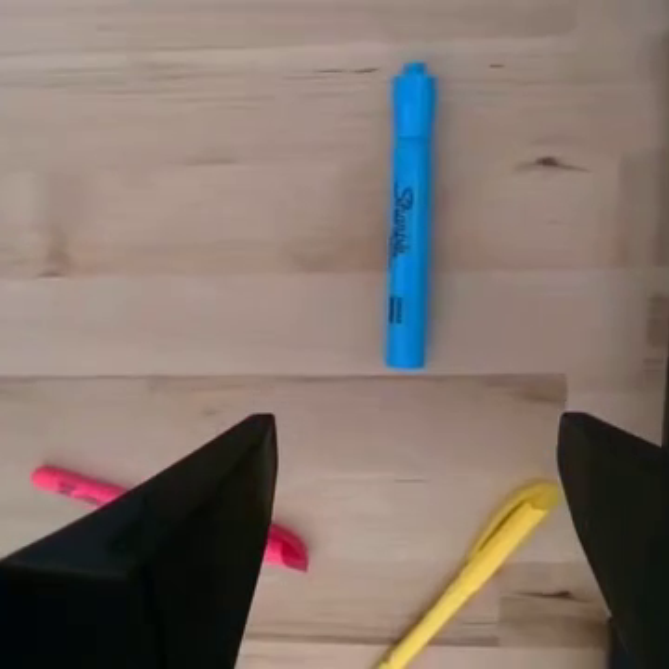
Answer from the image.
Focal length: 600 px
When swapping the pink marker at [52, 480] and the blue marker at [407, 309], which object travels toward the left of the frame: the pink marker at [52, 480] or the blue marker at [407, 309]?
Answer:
the blue marker
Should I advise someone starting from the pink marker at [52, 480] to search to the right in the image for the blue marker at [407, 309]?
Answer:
yes
